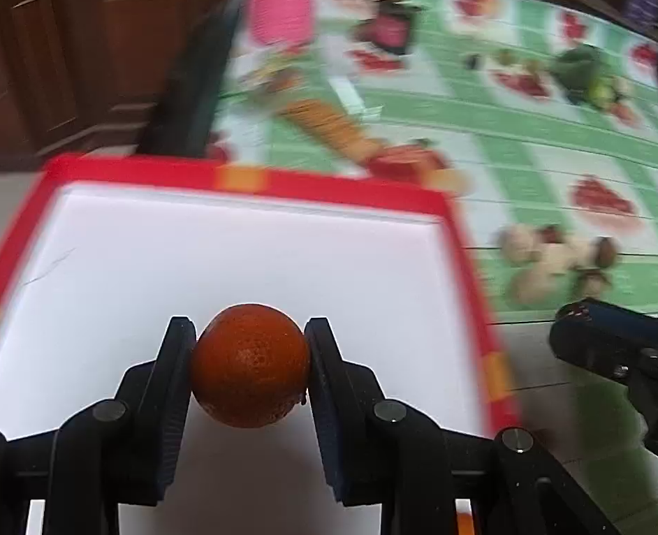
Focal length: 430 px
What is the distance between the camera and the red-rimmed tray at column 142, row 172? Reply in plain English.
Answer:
Somewhere near 24.5 centimetres.
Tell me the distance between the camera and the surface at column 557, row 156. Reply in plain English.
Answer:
Roughly 38.2 centimetres from the viewpoint.
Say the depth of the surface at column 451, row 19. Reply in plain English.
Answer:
55.6 centimetres from the camera.
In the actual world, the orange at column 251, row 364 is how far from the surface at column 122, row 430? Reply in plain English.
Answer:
That's roughly 3.6 centimetres.
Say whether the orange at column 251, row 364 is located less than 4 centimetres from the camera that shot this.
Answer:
nope
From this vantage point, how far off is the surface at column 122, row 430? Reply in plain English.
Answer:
Its depth is about 6.9 centimetres.
